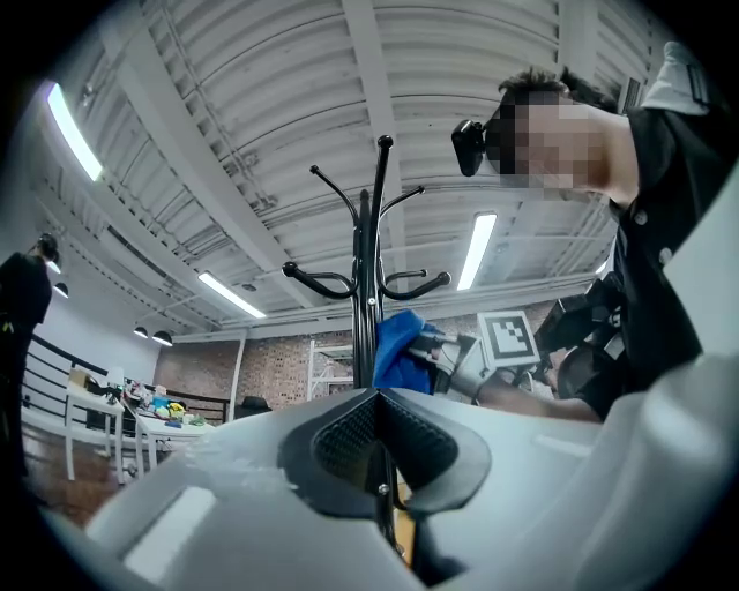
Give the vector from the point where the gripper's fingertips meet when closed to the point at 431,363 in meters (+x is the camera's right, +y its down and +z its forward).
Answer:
(0.057, 0.024, 0.090)

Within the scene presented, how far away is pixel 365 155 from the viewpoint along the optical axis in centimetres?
129.9

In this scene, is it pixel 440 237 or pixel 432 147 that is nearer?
pixel 432 147

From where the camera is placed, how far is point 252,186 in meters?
1.377

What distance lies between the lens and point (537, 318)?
2.652 metres

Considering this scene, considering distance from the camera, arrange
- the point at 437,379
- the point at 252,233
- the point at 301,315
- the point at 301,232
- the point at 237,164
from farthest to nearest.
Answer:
the point at 301,315 → the point at 301,232 → the point at 252,233 → the point at 237,164 → the point at 437,379

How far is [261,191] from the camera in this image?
4.745ft

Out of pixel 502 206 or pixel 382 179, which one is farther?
pixel 502 206

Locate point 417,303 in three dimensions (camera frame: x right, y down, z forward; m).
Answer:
(0.667, 0.049, 2.878)

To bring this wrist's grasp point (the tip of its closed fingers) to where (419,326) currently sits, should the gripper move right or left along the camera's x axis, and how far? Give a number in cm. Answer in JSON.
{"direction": "right", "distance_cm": 4.7}

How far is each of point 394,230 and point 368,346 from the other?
5.703 ft

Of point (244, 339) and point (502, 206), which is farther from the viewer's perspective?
point (244, 339)

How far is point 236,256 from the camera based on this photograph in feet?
6.968

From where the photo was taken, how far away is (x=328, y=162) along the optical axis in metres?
1.324

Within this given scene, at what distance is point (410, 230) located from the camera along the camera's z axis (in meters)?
2.087

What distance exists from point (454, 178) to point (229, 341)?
5250 millimetres

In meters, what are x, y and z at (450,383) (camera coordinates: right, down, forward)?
(0.083, 0.096, 0.179)

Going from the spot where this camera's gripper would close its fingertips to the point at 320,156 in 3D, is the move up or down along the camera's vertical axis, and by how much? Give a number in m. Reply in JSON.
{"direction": "up", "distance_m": 1.359}

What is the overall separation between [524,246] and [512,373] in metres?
2.676

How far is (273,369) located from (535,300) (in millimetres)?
5336

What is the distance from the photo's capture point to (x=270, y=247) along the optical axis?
192.0 cm

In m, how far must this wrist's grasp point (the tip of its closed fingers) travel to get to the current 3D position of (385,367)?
0.092

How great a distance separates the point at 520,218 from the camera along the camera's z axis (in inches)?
70.24

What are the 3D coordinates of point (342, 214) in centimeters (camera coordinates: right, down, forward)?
(-40.3, -98.1, 183.4)

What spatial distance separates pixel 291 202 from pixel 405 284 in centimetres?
186.3

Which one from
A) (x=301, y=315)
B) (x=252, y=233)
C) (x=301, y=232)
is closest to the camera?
(x=252, y=233)

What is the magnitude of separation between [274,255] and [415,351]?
232.0 centimetres
